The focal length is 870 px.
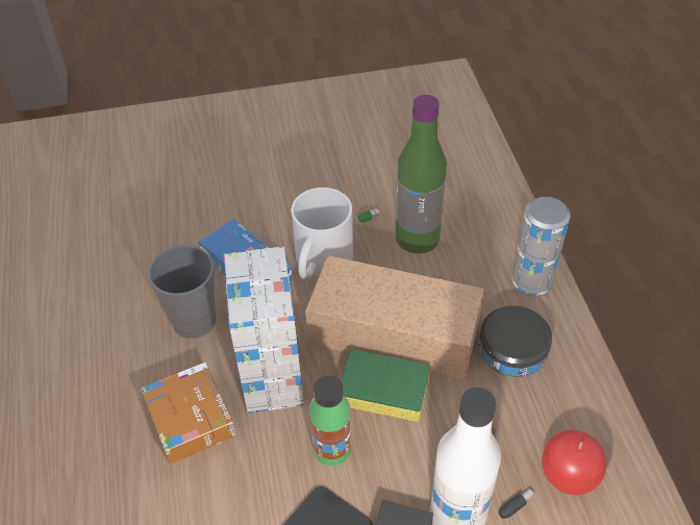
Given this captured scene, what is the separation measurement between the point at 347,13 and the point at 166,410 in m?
1.896

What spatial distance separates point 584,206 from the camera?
2094mm

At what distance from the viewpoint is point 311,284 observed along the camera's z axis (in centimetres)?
112.6

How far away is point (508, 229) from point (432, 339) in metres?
0.266

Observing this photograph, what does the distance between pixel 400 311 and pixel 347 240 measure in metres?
0.142

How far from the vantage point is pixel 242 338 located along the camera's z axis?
893 mm

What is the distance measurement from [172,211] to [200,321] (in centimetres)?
22.6

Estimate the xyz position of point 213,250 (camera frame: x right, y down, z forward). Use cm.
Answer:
(-17.6, -1.5, 112.9)

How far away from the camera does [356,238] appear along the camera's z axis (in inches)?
46.32

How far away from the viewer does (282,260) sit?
92.4cm

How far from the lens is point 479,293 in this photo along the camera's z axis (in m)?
1.025

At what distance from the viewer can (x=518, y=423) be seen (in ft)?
3.249

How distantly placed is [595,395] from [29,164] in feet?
2.792

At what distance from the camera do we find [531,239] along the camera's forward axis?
1.030 m

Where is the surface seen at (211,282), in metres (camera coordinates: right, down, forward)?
(-0.160, 0.024, 1.019)

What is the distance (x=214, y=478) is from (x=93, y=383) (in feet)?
0.647

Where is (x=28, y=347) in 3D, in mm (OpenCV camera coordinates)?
(-389, 103, 1072)

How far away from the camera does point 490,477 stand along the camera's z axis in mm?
800
